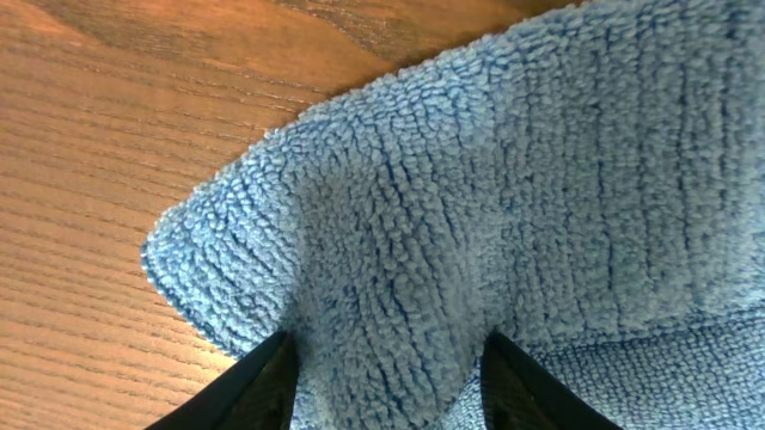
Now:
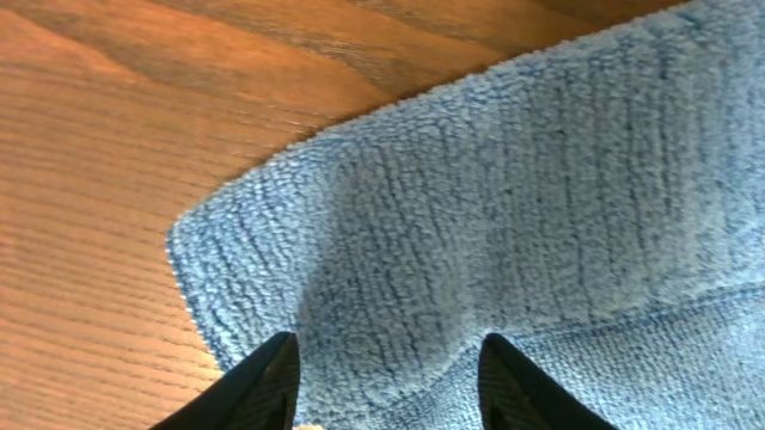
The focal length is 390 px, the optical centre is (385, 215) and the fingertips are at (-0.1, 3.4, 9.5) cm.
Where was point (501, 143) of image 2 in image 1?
[525, 120]
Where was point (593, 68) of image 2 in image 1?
[643, 26]
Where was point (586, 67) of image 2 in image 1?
[633, 24]
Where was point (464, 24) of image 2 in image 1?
out of view
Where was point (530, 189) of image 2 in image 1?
[555, 176]
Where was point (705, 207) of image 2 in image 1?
out of view
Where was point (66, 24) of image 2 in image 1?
out of view
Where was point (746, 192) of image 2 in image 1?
out of view
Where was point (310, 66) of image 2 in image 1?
[292, 27]
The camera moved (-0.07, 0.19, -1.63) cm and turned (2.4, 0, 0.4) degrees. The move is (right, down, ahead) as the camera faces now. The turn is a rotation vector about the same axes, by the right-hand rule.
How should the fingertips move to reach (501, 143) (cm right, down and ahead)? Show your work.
In image 1: (525, 120)
Lens distortion: small
With the camera's turn undone = (525, 120) rotated by (-2.4, 0, -0.4) degrees = (523, 136)
Disparity in x = 523 - 501 = 22 px
Pixels from centre = 523 - 385 = 138 px
Depth = (focal length · move right - pixels from centre · move ahead) / disparity = (390 · (-0.07) - 138 · (-1.63)) / 22 = (-27.3 - (-224.94)) / 22 = 197.64 / 22 = 9.0 cm
Right of the camera = (x - centre x) · depth / focal length = (501 - 385) · 9.0 / 390 = 2.7 cm
Down from the camera = (y - centre y) · depth / focal length = (143 - 215) · 9.0 / 390 = -1.7 cm
Offset = (right, down, depth) - fingertips = (2.7, -1.7, 9.0) - (-0.1, 3.4, 9.5) = (2.8, -5.1, -0.5) cm
Would closing now pinch that exact spot? no
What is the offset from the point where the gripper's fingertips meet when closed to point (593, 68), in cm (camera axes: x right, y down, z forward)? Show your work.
In image 1: (643, 26)
Lens distortion: small
With the camera's turn undone = (643, 26) rotated by (-2.4, 0, -0.4) degrees = (637, 44)
Disparity in x = 637 - 593 = 44 px
Pixels from centre = 637 - 385 = 252 px
Depth = (focal length · move right - pixels from centre · move ahead) / disparity = (390 · (-0.07) - 252 · (-1.63)) / 44 = (-27.3 - (-410.76)) / 44 = 383.46 / 44 = 8.7 cm
Right of the camera = (x - centre x) · depth / focal length = (593 - 385) · 8.7 / 390 = 4.6 cm
Down from the camera = (y - centre y) · depth / focal length = (68 - 215) · 8.7 / 390 = -3.3 cm
Offset = (right, down, depth) - fingertips = (4.6, -3.3, 8.7) - (-0.1, 3.4, 9.5) = (4.7, -6.7, -0.8) cm
Would closing now pinch that exact spot? no
